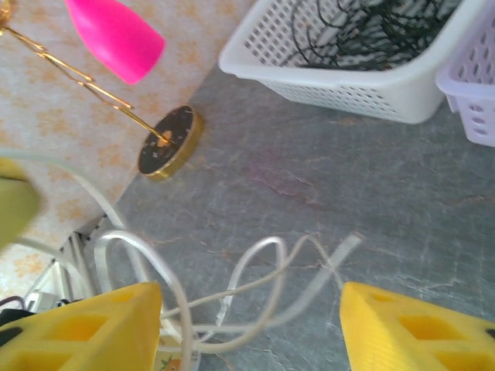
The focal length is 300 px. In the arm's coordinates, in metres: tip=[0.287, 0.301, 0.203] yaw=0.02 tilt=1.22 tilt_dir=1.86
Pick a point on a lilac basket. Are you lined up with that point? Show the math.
Lilac basket: at (465, 92)
Spot straight below the gripper: (403, 365)
Error right in the picture ~ 0.100 m
Error up in the picture ~ 0.129 m
Picture right, in the arm's axes = (cos(yaw), sin(yaw)) = (cos(0.02), sin(0.02)) = (1.000, 0.020)
Picture up, in the arm's axes = (-sin(yaw), cos(yaw)) = (-0.020, 1.000)
Move = error right * picture right + error up * picture up = 0.100 * (1.000, 0.020) + 0.129 * (-0.020, 1.000) = (0.097, 0.131) m
Target = tip + move = (0.287, 0.301) + (0.097, 0.131) = (0.384, 0.432) m
Length of the move = sqrt(0.097**2 + 0.131**2) = 0.163 m
Lined up (within 0.02 m)? 0.163 >= 0.02, so no
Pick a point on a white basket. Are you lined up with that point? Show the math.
White basket: at (267, 34)
Spot straight below the gripper: (403, 365)
Error right in the picture ~ -0.034 m
Error up in the picture ~ 0.365 m
Picture right, in the arm's axes = (cos(yaw), sin(yaw)) = (cos(0.02), sin(0.02)) = (1.000, 0.020)
Picture up, in the arm's axes = (-sin(yaw), cos(yaw)) = (-0.020, 1.000)
Move = error right * picture right + error up * picture up = -0.034 * (1.000, 0.020) + 0.365 * (-0.020, 1.000) = (-0.041, 0.364) m
Target = tip + move = (0.287, 0.301) + (-0.041, 0.364) = (0.246, 0.665) m
Length of the move = sqrt((-0.041)**2 + 0.364**2) = 0.366 m
Lined up (within 0.02 m)? 0.366 >= 0.02, so no
